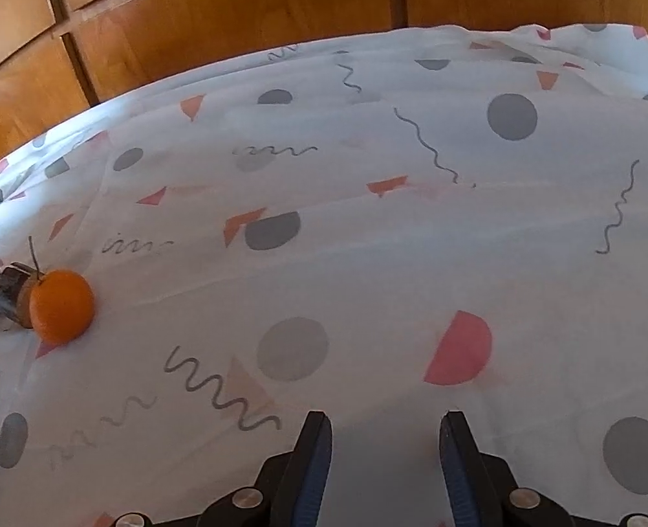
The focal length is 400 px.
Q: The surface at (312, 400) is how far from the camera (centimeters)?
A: about 13.8 centimeters
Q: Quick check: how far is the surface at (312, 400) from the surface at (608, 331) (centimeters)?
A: about 12.3 centimeters
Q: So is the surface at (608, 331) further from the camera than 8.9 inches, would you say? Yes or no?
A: no
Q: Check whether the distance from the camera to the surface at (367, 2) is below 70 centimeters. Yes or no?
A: yes
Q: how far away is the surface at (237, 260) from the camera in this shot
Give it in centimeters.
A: about 20.0 centimeters
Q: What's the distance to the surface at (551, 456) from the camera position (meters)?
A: about 0.103 meters
